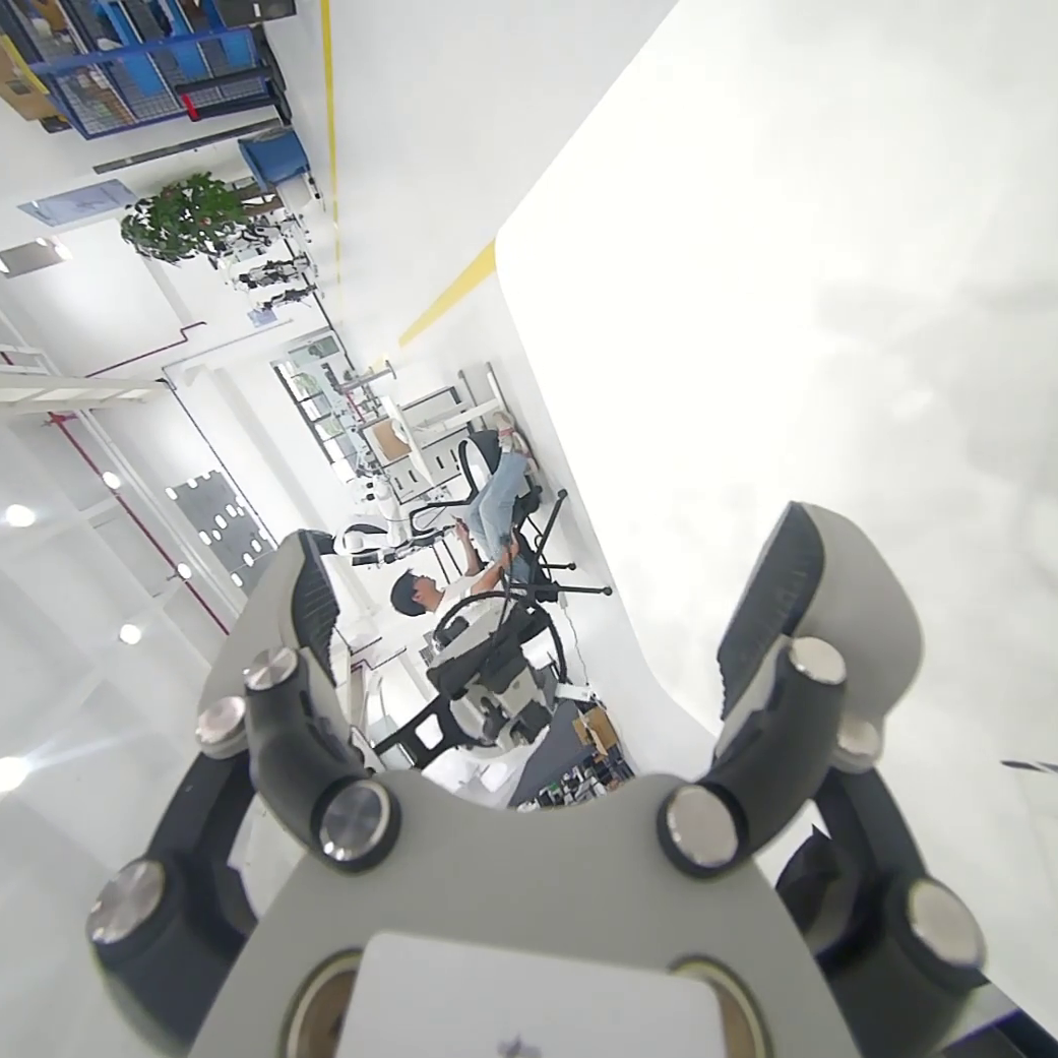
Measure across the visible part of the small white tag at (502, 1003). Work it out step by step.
Actual span ≈ 3.6 cm
Endpoints: (351, 1003), (718, 1003)
Apparent span = 718 - 351 = 367 px
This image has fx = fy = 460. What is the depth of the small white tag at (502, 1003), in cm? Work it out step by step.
Distance = focal length · actual span / apparent span = 460 · 3.6 / 367 = 4.5 cm
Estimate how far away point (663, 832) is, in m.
0.056
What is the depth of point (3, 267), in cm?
434.2
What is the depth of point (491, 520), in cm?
254.1
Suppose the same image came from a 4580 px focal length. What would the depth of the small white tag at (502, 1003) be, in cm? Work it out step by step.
Distance = focal length · actual span / apparent span = 4580 · 3.6 / 367 = 44.9 cm
